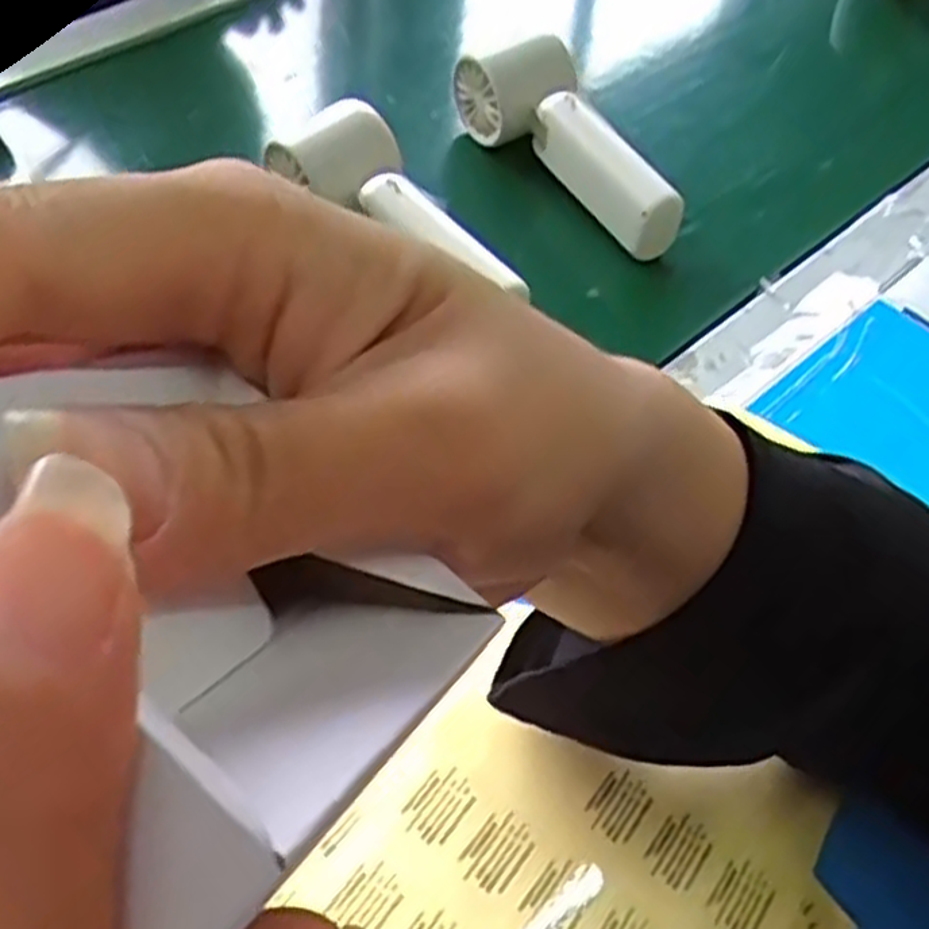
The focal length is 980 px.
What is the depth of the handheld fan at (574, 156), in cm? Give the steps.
Edge pixels: (489, 55), (649, 261)
Actual size ~ 14.4 cm
Size in the image = sqrt((649 - 489)**2 + (261 - 55)**2) = 261 px
Distance from the camera = focal length * actual size / size in the image = 980 * 14.4 / 261 = 54.1 cm
